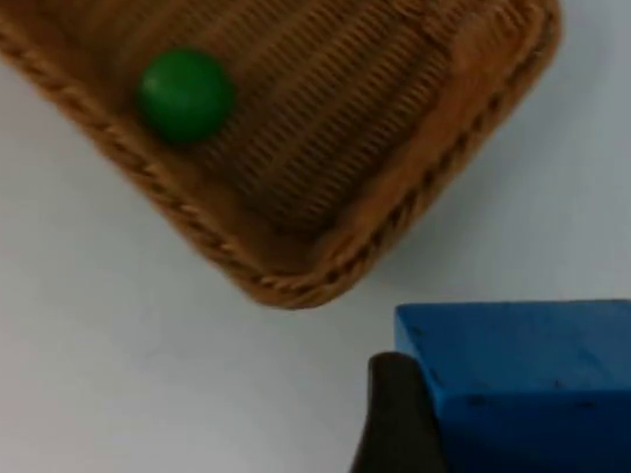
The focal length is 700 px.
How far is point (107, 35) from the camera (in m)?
0.364
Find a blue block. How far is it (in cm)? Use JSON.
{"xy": [543, 379], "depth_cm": 11.3}
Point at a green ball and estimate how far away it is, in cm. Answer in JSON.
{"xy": [185, 94], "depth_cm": 32.0}
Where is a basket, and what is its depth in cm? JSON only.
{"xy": [309, 283], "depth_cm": 28.5}
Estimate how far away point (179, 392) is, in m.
0.335
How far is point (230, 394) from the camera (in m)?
0.335
